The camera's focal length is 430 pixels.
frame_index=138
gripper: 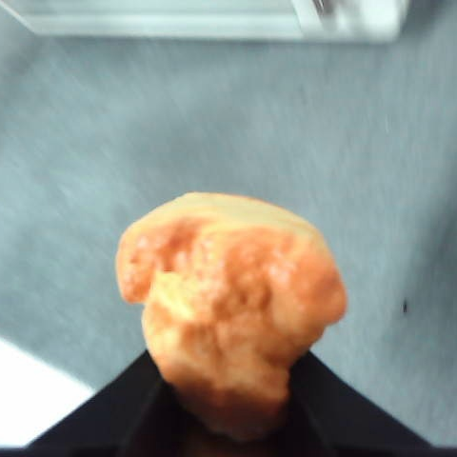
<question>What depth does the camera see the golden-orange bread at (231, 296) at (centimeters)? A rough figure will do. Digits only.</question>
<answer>8</answer>
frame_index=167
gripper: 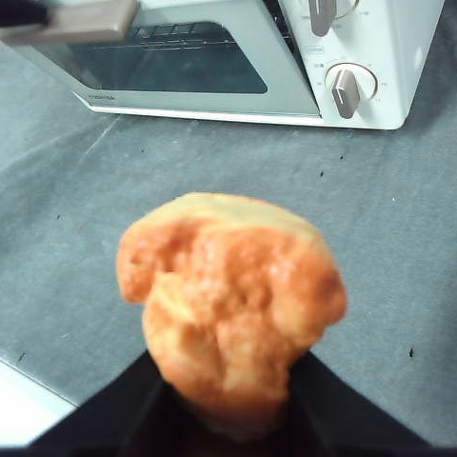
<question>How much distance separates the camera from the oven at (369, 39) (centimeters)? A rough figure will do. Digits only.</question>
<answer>27</answer>
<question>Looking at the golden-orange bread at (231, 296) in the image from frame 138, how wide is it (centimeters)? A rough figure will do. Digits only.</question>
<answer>4</answer>
